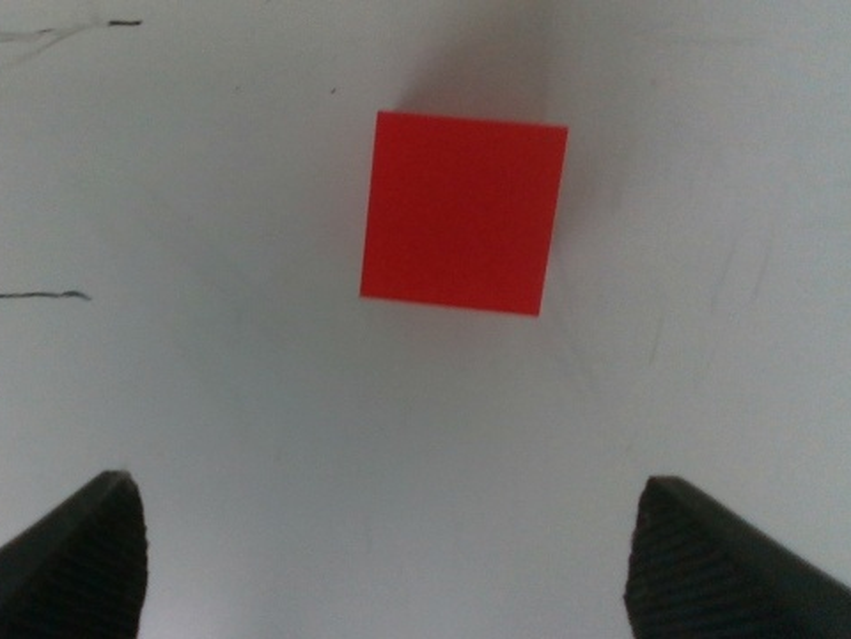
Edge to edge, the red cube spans 5 centimetres.
